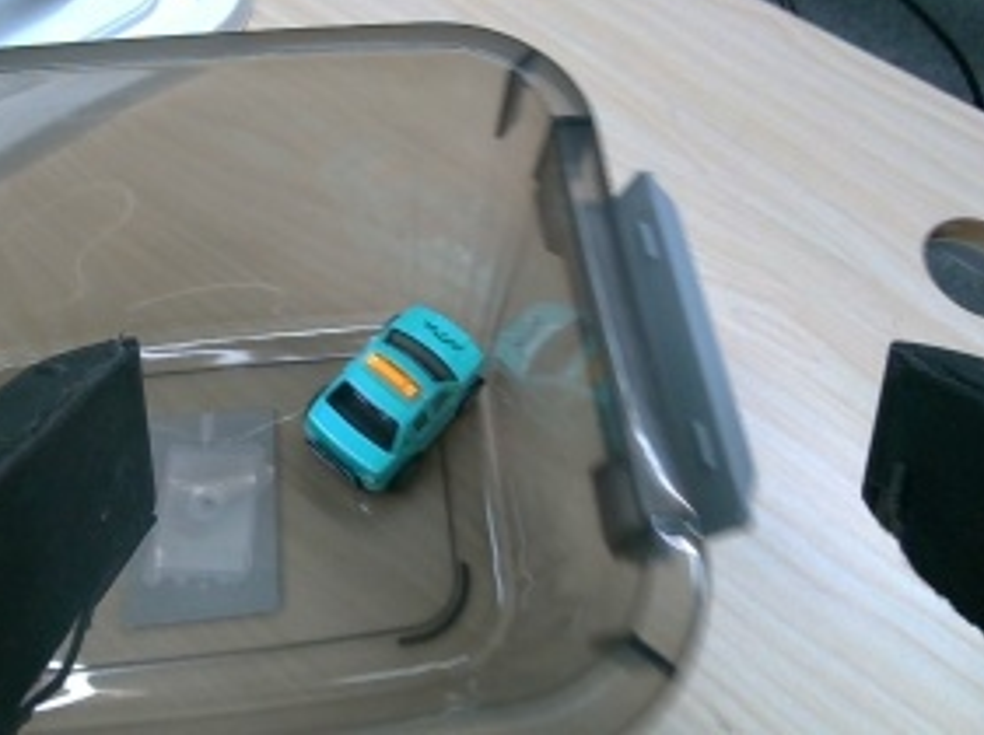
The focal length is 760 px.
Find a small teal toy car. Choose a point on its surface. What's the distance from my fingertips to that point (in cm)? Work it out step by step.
Where the fingertips would meet: at (496, 358), depth ~ 11.2 cm
Small teal toy car: at (379, 414), depth ~ 24.2 cm
Forward = object depth - fingertip depth = 24.2 - 11.2 = 13.0 cm
Right of the fingertips ~ -2.7 cm
Down from the fingertips ~ 2.5 cm
Straight-line distance = sqrt(forward**2 + right**2 + down**2) = sqrt(13.0**2 + (-2.7)**2 + 2.5**2) = 13.5 cm
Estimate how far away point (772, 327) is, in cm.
29.9
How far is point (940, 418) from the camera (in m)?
0.075
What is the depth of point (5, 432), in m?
0.064
